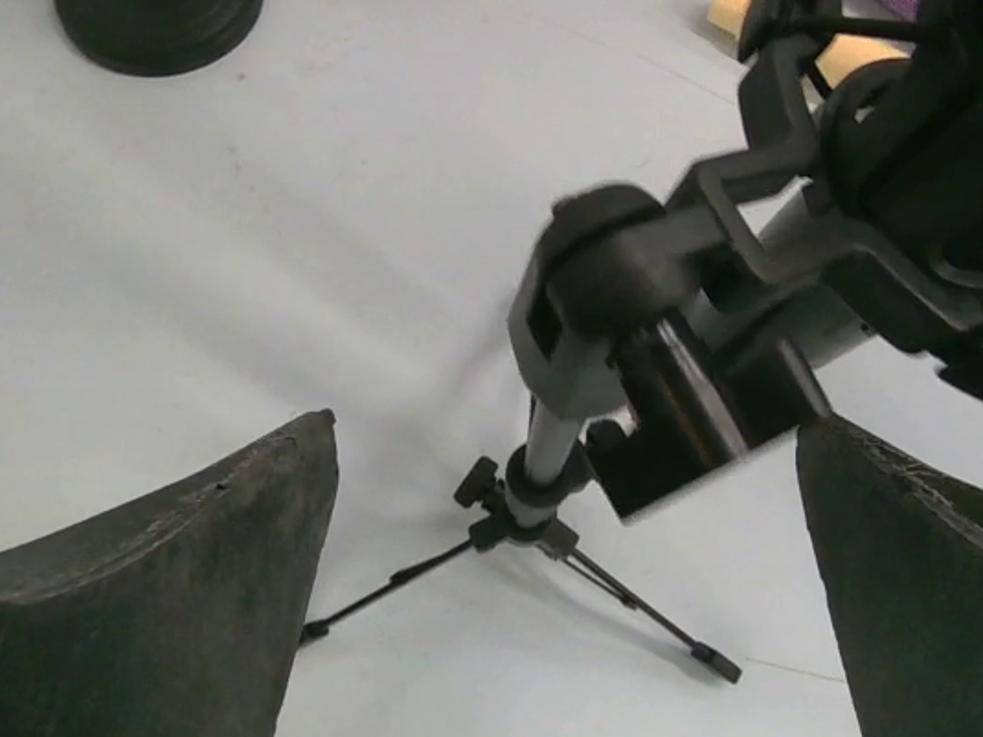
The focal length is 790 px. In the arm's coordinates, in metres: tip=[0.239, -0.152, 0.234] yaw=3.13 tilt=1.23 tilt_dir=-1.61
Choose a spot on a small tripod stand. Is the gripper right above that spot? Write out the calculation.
Small tripod stand: pixel (548, 539)
Going straight down, the gripper lands at: (565, 431)
Offset right in the image ≈ 0.004 m
Offset up in the image ≈ -0.003 m
Image right, in the arm's axes = (cos(yaw), sin(yaw)) = (cos(3.13), sin(3.13)) = (-1.000, 0.012)
Image up, in the arm's axes = (-sin(yaw), cos(yaw)) = (-0.012, -1.000)
Move = offset right × image right + offset up × image up = 0.004 × (-1.000, 0.012) + (-0.003) × (-0.012, -1.000) = (-0.004, 0.003) m
New position = tip + move = (0.239, -0.152) + (-0.004, 0.003) = (0.235, -0.149) m
Distance to move = √((-0.004)² + 0.003²) = 0.005 m
Lined up (within 0.02 m)? 0.005 < 0.02, so yes
